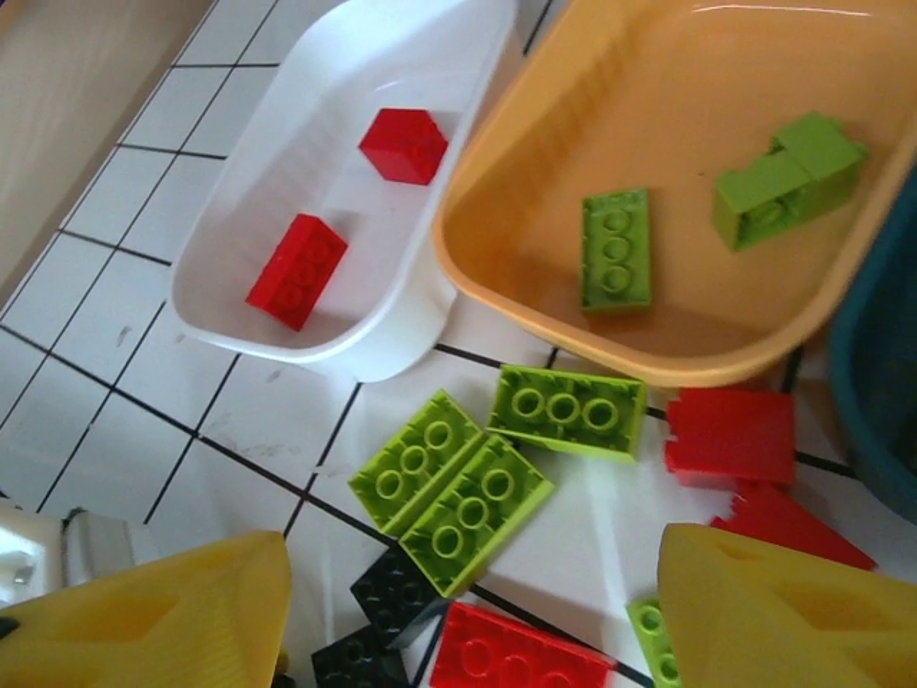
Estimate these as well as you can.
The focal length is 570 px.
To line the orange tray at [656, 93] up with the gripper, the robot's other arm would have to move it in this image to the left.
The vertical direction in the picture that takes the white tray at [444, 56] to the lime green brick at [497, 490] is down.
toward the lime green brick at [497, 490], the camera-relative depth direction for the white tray at [444, 56]: closer
To place the orange tray at [656, 93] at the white tray at [444, 56], the robot would have to move it horizontally to the left in the image.
The orange tray at [656, 93], compared to the lime green brick at [497, 490], appears on the right side in the image.
